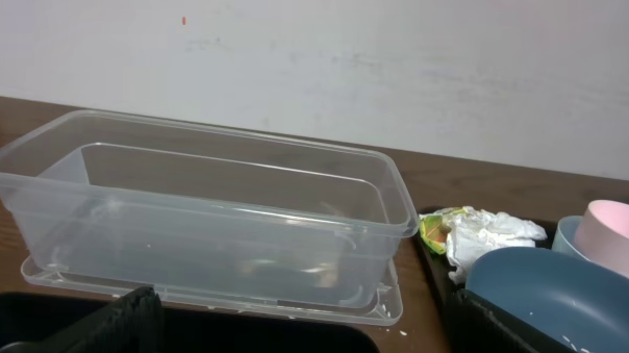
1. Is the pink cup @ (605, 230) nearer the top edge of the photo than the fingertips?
yes
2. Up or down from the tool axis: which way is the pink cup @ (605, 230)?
down
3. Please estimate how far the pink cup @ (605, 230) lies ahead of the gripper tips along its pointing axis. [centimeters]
around 19 centimeters
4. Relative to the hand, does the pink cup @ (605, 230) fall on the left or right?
right
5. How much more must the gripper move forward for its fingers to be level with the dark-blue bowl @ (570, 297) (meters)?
around 0.17 meters
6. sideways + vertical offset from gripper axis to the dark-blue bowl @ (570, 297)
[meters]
0.26 meters to the right, 0.16 meters down
